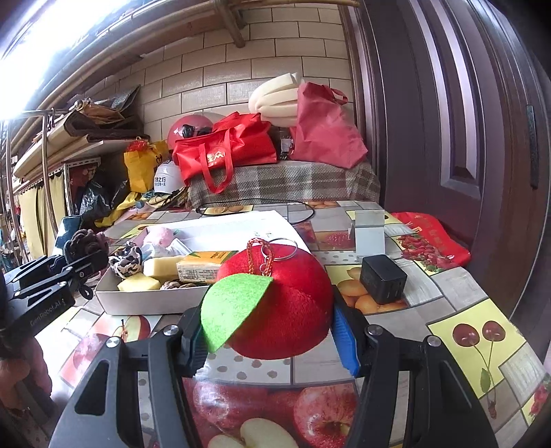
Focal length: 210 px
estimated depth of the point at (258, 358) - 95 mm
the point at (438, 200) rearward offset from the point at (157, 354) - 524 mm
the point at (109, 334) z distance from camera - 184 mm
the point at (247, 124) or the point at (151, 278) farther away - the point at (247, 124)
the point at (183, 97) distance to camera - 942 mm
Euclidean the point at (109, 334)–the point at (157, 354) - 225 mm
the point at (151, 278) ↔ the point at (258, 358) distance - 219 mm
